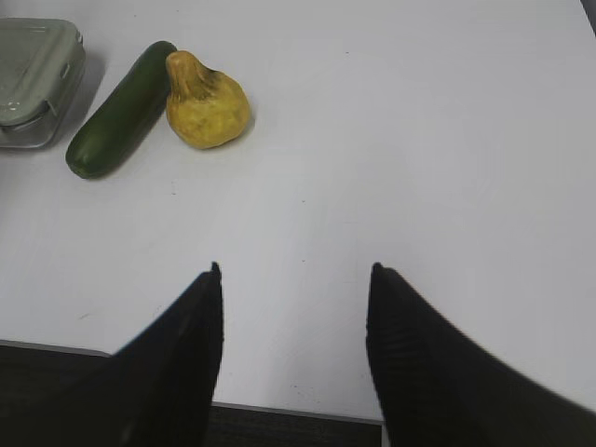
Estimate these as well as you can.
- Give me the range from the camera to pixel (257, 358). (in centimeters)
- The depth is 32.8 centimeters.
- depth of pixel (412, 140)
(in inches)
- 17.5 inches from the camera.
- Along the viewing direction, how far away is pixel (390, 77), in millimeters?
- That's 495 millimeters.
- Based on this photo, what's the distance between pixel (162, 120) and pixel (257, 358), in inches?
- Around 10.1 inches.
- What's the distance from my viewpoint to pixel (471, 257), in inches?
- Maybe 14.8 inches.
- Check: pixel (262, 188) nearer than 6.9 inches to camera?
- No
